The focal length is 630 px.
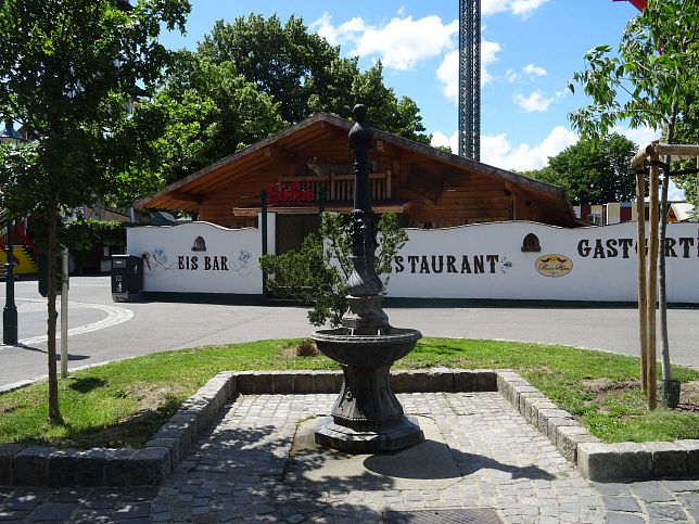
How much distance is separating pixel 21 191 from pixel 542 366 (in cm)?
603

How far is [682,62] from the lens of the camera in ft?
19.4

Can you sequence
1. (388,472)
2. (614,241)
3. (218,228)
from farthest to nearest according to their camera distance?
1. (218,228)
2. (614,241)
3. (388,472)

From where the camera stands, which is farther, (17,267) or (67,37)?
(17,267)

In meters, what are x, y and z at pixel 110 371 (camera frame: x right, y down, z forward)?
(-3.01, 1.38, 7.88)

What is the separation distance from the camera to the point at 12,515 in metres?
3.98

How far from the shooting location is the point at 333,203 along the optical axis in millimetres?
22062

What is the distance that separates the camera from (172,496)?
4.32 meters

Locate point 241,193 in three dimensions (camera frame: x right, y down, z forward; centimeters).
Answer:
(-419, -265, 2428)

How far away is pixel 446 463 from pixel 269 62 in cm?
3688

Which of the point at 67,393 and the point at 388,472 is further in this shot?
the point at 67,393

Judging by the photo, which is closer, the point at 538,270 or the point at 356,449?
the point at 356,449

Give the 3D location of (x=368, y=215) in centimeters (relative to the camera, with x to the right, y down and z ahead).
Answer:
(18, -43, 579)

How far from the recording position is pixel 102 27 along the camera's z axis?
5.71m

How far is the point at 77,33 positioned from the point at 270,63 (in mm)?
34773

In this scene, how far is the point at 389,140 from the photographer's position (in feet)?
65.3

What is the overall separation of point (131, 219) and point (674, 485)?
5180 cm

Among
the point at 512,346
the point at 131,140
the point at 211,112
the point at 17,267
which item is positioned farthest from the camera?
the point at 17,267

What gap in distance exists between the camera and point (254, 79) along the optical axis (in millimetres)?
38938

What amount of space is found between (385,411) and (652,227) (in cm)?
289

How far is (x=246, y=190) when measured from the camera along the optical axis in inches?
953

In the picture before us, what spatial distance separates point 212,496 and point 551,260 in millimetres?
14149

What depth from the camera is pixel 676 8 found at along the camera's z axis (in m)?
5.78
